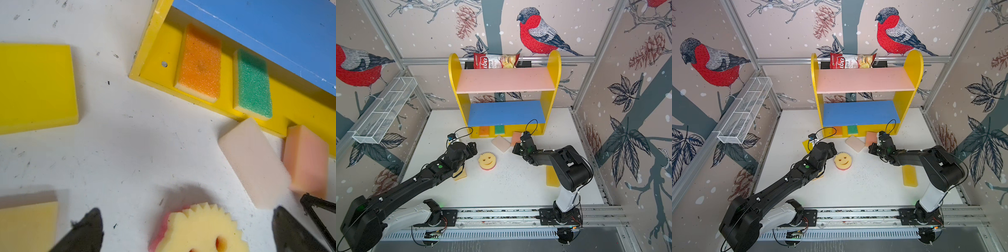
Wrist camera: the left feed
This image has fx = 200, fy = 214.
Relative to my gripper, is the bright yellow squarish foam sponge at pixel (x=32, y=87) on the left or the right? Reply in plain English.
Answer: Relative to the gripper, the bright yellow squarish foam sponge at pixel (x=32, y=87) is on the left.
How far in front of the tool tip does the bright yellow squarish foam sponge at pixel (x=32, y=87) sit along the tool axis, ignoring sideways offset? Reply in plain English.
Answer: The along-axis distance from the fingertips to the bright yellow squarish foam sponge at pixel (x=32, y=87) works out to 12.5 cm.
